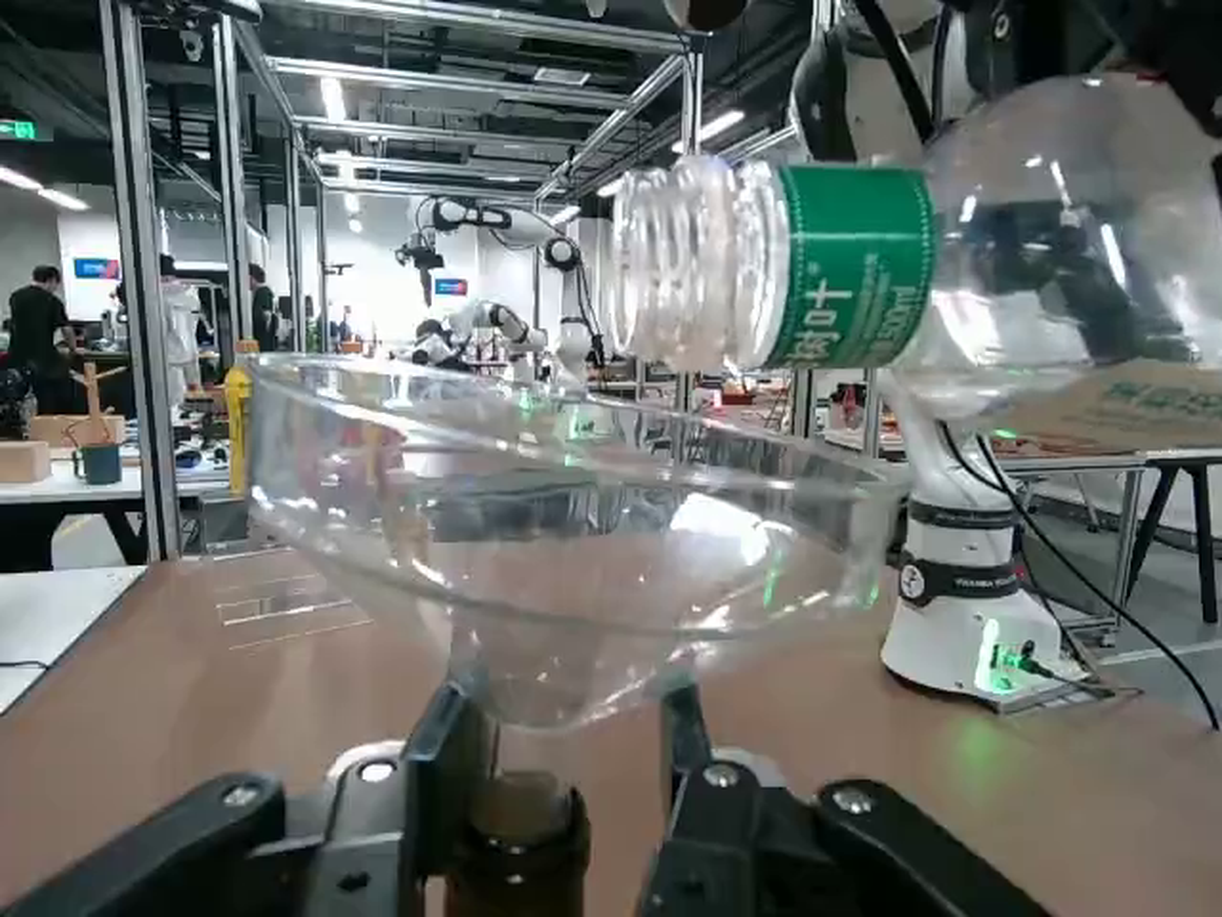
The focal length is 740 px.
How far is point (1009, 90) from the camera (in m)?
0.230
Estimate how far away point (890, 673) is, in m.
0.866
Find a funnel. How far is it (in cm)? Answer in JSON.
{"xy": [592, 553], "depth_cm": 10.5}
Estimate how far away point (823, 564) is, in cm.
11.7
